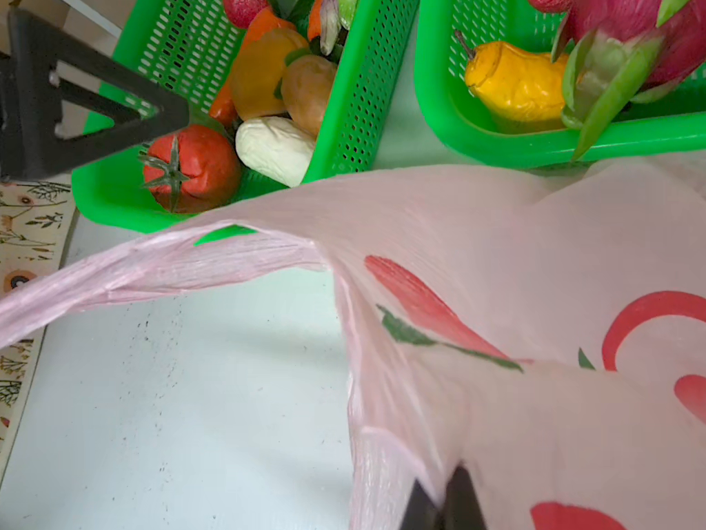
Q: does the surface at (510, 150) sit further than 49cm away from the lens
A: Nope
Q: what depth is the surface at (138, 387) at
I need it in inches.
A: 18.7in
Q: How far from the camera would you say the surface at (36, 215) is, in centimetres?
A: 58.0cm
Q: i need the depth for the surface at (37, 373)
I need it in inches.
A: 22.0in
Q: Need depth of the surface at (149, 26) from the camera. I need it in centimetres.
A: 44.6cm
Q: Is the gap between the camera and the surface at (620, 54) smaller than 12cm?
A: Nope
